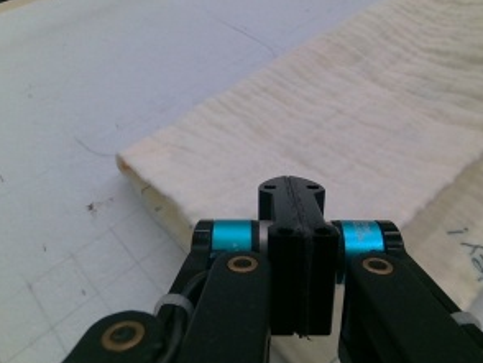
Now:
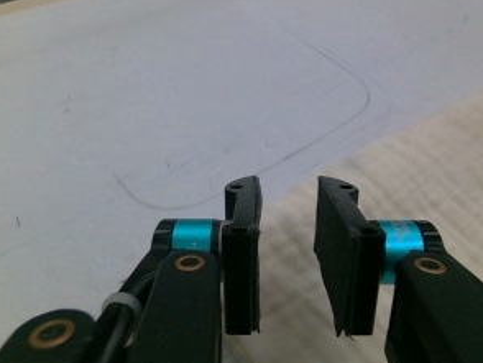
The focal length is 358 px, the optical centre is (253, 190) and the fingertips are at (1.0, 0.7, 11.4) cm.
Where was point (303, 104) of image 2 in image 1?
[222, 70]
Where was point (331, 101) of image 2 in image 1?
[245, 65]
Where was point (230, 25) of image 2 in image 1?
[163, 16]
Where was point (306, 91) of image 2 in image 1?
[225, 60]
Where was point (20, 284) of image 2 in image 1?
[10, 218]
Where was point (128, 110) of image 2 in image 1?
[81, 90]
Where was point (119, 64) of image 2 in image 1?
[69, 57]
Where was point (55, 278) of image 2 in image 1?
[37, 211]
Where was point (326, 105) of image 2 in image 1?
[241, 69]
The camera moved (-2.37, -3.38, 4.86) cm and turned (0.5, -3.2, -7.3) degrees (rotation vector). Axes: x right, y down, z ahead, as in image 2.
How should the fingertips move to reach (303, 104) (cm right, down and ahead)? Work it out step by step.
Same point in image 1: (222, 70)
Lens distortion: small
Without the rotation = (222, 70) rotated by (-0.5, 3.2, 7.3) degrees = (257, 72)
Disparity in x = 257 - 303 = -46 px
Pixels from centre = 257 - 253 = 4 px
Depth = (focal length * move right - pixels from centre * move ahead) / disparity = (358 * (-2.37) - 4 * 4.86) / (-46) = (-848.46 - 19.44) / (-46) = -867.9 / (-46) = 18.9 cm
Right of the camera = (x - centre x) * depth / focal length = (303 - 253) * 18.9 / 358 = 2.6 cm
Down from the camera = (y - centre y) * depth / focal length = (104 - 190) * 18.9 / 358 = -4.5 cm
From the fingertips = (right, down, depth) - fingertips = (2.6, -4.5, 18.9) - (1.0, 0.7, 11.4) = (1.6, -5.2, 7.5) cm
Between the fingers? no
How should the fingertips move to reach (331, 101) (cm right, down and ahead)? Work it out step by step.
Same point in image 1: (245, 65)
Lens distortion: small
Without the rotation = (245, 65) rotated by (-0.5, 3.2, 7.3) degrees = (281, 70)
Disparity in x = 281 - 331 = -50 px
Pixels from centre = 281 - 253 = 28 px
Depth = (focal length * move right - pixels from centre * move ahead) / disparity = (358 * (-2.37) - 28 * 4.86) / (-50) = (-848.46 - 136.08) / (-50) = -984.54 / (-50) = 19.7 cm
Right of the camera = (x - centre x) * depth / focal length = (331 - 253) * 19.7 / 358 = 4.3 cm
Down from the camera = (y - centre y) * depth / focal length = (101 - 190) * 19.7 / 358 = -4.9 cm
From the fingertips = (right, down, depth) - fingertips = (4.3, -4.9, 19.7) - (1.0, 0.7, 11.4) = (3.3, -5.6, 8.3) cm
Between the fingers? no
